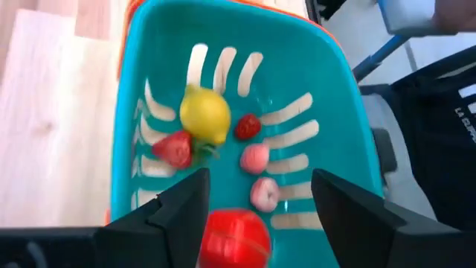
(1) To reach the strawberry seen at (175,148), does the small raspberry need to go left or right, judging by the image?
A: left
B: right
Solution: A
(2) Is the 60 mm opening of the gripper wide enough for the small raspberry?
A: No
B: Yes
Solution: B
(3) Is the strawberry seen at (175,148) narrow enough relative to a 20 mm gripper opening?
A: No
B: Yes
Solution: A
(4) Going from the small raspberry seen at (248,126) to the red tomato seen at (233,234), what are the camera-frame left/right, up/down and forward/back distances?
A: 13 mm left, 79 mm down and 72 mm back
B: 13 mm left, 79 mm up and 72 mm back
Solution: A
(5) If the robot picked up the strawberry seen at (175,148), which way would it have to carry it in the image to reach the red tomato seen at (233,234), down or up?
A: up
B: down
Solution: B
